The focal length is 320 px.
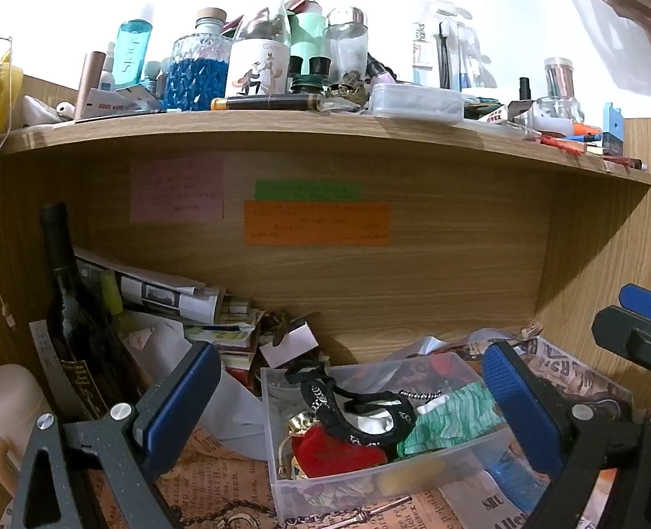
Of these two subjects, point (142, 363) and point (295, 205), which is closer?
point (142, 363)

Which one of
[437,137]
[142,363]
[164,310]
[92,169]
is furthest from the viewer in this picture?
[92,169]

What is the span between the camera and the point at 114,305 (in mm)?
281

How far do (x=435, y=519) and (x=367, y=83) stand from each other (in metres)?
0.45

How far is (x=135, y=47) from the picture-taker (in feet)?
0.78

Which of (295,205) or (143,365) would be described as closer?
(143,365)

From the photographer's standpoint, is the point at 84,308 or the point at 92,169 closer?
the point at 84,308

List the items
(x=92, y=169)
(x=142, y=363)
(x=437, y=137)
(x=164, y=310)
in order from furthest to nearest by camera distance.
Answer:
(x=92, y=169) → (x=164, y=310) → (x=142, y=363) → (x=437, y=137)

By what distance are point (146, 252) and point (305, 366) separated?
0.924 feet

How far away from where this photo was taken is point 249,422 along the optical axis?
34.6cm

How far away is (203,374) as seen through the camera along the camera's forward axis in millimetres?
96

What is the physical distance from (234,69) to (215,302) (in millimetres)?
226

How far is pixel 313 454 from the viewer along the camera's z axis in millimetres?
251

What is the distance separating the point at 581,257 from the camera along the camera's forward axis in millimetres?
396

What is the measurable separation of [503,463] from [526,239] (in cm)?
37.6

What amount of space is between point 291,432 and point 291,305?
0.21 m

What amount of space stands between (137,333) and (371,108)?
29.8 centimetres

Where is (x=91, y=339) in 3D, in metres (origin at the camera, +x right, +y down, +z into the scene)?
(-0.208, 0.067, 0.219)

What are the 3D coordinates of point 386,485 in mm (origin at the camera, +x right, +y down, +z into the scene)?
(49, 198, 229)

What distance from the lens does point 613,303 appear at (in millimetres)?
324

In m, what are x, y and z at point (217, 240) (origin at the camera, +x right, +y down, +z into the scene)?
(-0.152, -0.033, 0.424)

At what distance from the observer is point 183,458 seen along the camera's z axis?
281mm

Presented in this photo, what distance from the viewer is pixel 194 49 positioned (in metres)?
0.21
